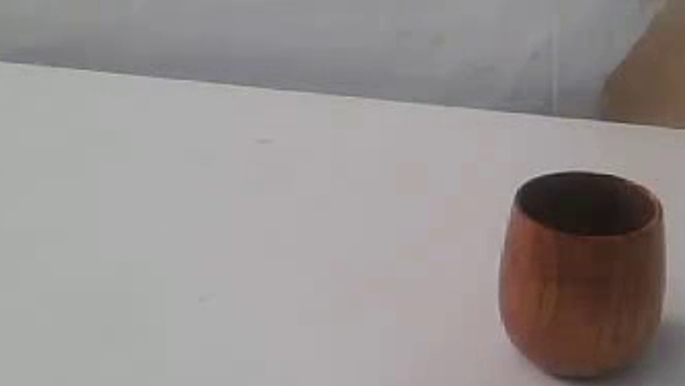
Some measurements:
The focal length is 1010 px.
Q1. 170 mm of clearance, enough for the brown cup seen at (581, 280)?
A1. yes

